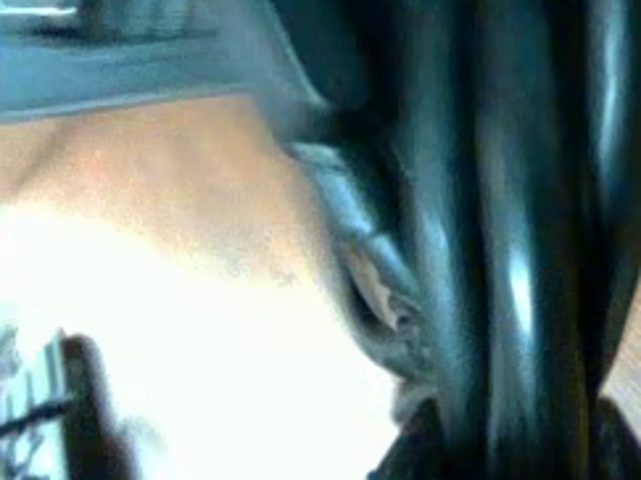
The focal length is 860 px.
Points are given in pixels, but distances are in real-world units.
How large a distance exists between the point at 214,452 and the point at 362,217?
0.340 m

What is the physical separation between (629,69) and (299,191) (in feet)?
1.320

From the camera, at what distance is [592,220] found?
0.281ft

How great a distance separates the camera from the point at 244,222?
0.517 meters

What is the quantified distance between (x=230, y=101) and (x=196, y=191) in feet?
0.243

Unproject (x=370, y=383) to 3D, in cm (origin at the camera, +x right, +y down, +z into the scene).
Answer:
(2.2, 5.8, 36.1)

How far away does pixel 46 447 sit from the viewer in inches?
20.02

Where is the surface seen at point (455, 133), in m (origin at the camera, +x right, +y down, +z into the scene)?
(0.014, -0.011, 0.089)

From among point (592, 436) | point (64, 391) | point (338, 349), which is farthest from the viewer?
point (64, 391)

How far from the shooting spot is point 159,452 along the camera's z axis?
0.470 meters

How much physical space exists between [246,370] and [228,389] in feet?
0.046

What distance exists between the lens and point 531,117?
85mm

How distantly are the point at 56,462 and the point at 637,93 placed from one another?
0.451 metres

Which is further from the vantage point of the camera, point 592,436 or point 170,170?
point 170,170

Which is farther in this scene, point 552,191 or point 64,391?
point 64,391

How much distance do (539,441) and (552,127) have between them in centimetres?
3.1

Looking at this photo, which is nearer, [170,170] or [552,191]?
[552,191]

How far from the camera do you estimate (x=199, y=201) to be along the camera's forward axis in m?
0.581

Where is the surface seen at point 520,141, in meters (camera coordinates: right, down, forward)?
(0.020, -0.010, 0.085)

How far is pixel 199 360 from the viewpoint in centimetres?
48.4

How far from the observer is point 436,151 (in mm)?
89

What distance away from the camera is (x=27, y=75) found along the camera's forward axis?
13.7cm

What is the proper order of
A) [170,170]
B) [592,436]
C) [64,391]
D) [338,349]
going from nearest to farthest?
[592,436], [338,349], [64,391], [170,170]
